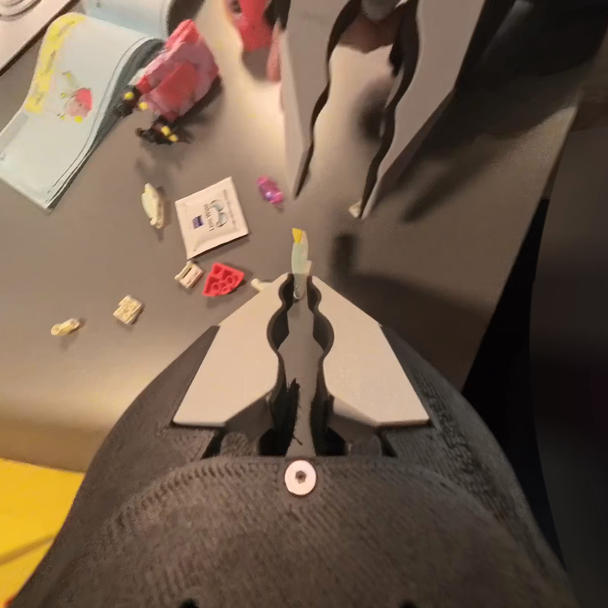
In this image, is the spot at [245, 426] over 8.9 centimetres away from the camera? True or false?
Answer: False
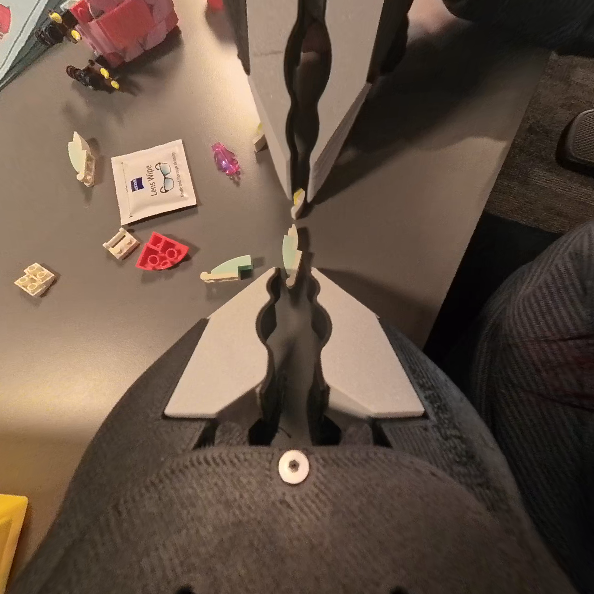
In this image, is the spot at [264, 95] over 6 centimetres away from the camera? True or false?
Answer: True
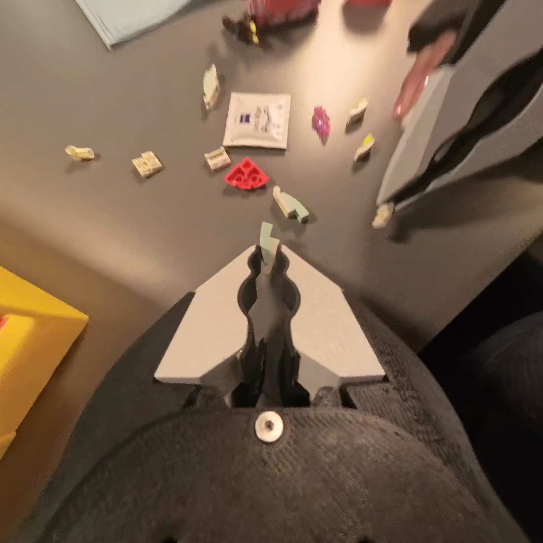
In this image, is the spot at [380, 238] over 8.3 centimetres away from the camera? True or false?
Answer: True
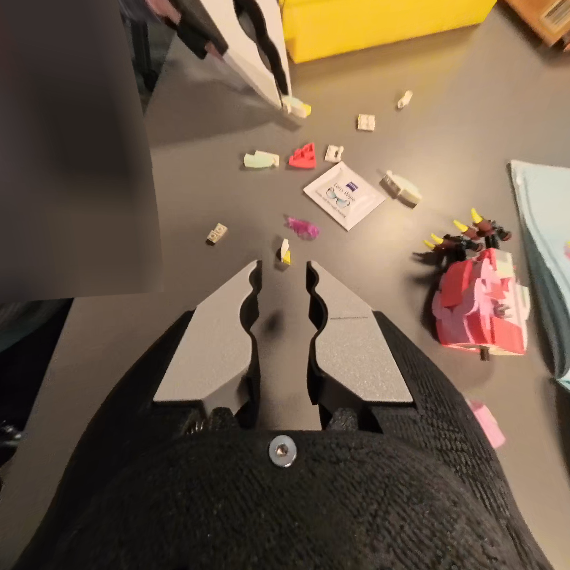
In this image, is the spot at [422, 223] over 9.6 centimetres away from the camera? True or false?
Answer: True
